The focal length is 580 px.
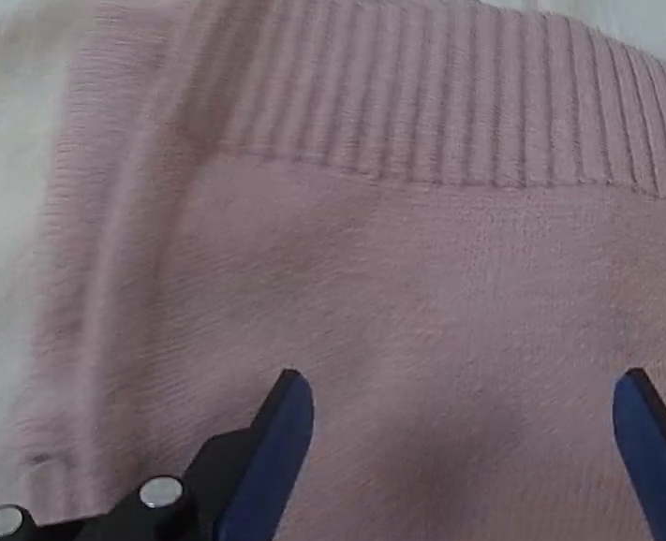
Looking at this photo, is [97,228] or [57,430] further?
[97,228]

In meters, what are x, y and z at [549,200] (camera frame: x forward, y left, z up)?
(0.173, -0.068, 0.022)

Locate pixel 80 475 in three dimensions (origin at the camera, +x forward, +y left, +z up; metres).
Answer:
(0.136, 0.070, -0.054)

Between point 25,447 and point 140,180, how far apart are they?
3.39 inches

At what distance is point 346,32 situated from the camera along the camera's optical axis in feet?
0.644

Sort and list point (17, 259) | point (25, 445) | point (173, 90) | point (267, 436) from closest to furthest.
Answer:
point (267, 436), point (25, 445), point (17, 259), point (173, 90)

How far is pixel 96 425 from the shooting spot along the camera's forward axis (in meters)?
0.142

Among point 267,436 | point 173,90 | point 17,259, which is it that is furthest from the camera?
point 173,90

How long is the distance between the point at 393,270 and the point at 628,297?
71mm

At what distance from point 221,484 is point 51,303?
97 millimetres

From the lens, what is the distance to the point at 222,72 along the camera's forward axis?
186 millimetres

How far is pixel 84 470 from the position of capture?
137mm

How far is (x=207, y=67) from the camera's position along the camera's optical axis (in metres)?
0.186

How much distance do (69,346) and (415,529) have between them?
0.106 m

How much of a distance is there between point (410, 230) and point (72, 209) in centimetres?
10.6

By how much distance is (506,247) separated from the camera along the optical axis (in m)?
0.169

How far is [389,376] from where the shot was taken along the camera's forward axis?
0.507ft

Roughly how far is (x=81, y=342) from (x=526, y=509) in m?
0.131

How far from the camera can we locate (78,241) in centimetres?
16.2

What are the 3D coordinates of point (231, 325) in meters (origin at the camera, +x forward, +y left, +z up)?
(0.157, 0.028, -0.015)

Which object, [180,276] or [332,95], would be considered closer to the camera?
[180,276]

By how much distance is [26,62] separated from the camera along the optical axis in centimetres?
18.4
